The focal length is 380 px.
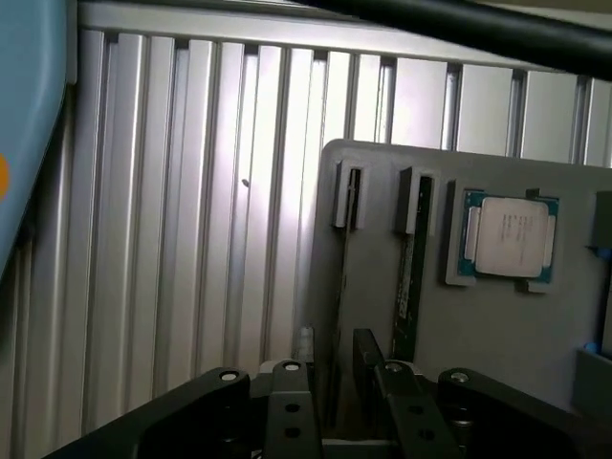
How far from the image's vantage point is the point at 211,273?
221 mm

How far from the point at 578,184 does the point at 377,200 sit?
119 mm

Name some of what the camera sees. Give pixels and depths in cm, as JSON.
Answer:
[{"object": "gray holder", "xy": [498, 335], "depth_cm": 21.9}, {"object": "slatted metal table", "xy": [192, 238], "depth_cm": 22.0}, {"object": "square processor chip", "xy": [512, 238], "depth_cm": 20.3}]

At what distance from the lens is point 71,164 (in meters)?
0.216

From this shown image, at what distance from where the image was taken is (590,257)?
219 mm

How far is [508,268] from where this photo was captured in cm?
20.4

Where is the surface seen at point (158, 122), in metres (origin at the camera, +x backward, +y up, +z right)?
(-0.217, 0.064, -0.085)

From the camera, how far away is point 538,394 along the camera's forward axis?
220mm

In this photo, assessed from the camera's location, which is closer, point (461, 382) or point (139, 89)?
point (461, 382)

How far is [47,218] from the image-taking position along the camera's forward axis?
0.708 feet

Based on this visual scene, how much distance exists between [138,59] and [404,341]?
0.219m

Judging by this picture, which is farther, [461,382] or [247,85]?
[247,85]

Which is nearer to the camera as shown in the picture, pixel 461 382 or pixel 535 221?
pixel 461 382

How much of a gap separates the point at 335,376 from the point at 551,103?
0.206 metres

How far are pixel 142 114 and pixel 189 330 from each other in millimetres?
129

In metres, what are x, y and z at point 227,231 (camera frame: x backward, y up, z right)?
(-0.221, 0.001, -0.046)

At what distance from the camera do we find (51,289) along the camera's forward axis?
0.713ft

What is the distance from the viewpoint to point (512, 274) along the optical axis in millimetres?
204
